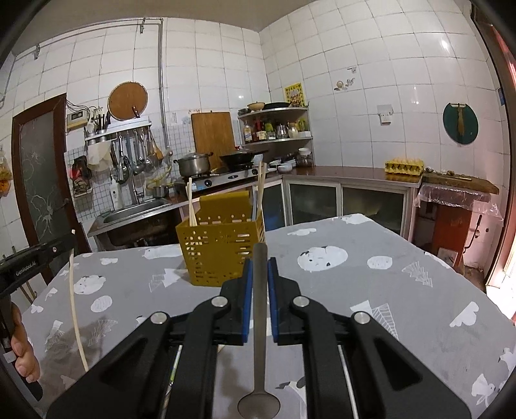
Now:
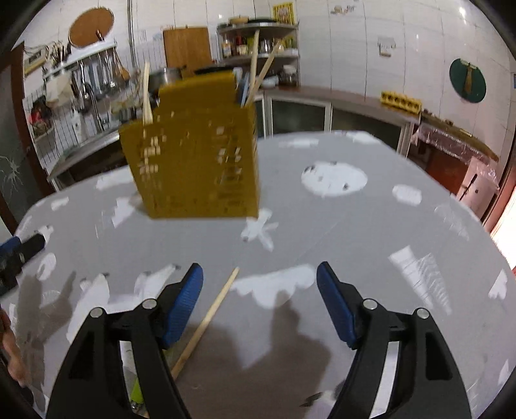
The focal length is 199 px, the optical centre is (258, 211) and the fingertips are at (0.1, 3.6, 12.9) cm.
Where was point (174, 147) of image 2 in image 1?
[211, 242]
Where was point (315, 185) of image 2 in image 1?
[306, 264]
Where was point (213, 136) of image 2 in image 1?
[236, 239]
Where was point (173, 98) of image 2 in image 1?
[208, 207]
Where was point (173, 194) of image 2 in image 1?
[209, 271]
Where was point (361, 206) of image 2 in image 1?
[336, 276]
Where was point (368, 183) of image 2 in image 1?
[347, 259]
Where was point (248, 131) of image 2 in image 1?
[256, 236]
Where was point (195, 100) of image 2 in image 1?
[223, 210]
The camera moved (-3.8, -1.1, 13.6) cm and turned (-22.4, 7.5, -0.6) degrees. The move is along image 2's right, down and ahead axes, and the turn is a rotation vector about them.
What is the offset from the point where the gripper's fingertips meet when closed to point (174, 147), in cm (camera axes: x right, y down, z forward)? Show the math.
Same point in image 1: (211, 242)
Lens distortion: too large to triangulate
Estimated depth: about 18.5 cm
Right of the camera: about -8.7 cm
Down from the camera: about -6.6 cm
Offset = (right, down, depth) - fingertips = (-8.7, -6.6, 18.5) - (0.1, 3.6, 12.9) = (-8.8, -10.2, 5.6) cm
Between the fingers? no
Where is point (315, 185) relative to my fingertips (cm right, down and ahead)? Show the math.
Same point in image 1: (306, 264)
Lens distortion: small
With the camera's turn undone = (306, 264) rotated by (22.4, -7.5, 0.6) degrees = (278, 185)
Disparity in x = 278 - 315 = -37 px
Pixels from centre = 278 - 258 = 20 px
Depth = (focal length * move right - pixels from centre * move ahead) / disparity = (199 * (-3.8) - 20 * 13.6) / (-37) = (-756.2 - 272) / (-37) = -1028.2 / (-37) = 27.8 cm
Right of the camera: about 8.3 cm
Down from the camera: about -3.9 cm
Offset = (right, down, depth) - fingertips = (8.3, -3.9, 27.8) - (0.1, 3.6, 12.9) = (8.2, -7.5, 14.9) cm
Between the fingers? no
